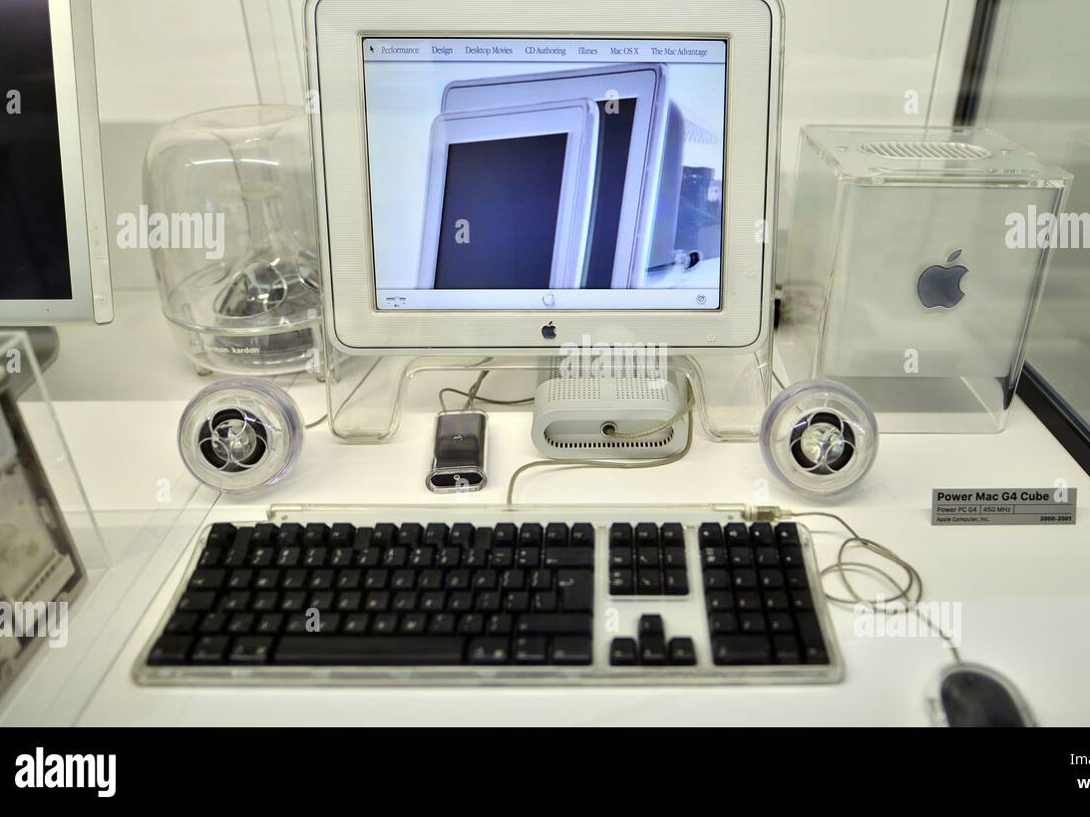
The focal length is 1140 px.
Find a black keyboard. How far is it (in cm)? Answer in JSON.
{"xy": [500, 601], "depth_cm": 73.5}
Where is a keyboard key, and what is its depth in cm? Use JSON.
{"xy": [368, 652], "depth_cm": 70.2}
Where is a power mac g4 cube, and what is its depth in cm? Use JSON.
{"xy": [922, 267], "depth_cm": 94.1}
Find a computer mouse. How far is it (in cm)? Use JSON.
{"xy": [976, 698], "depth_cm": 67.8}
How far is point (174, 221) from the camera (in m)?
1.087
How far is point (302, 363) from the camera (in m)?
1.068
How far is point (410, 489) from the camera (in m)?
0.902
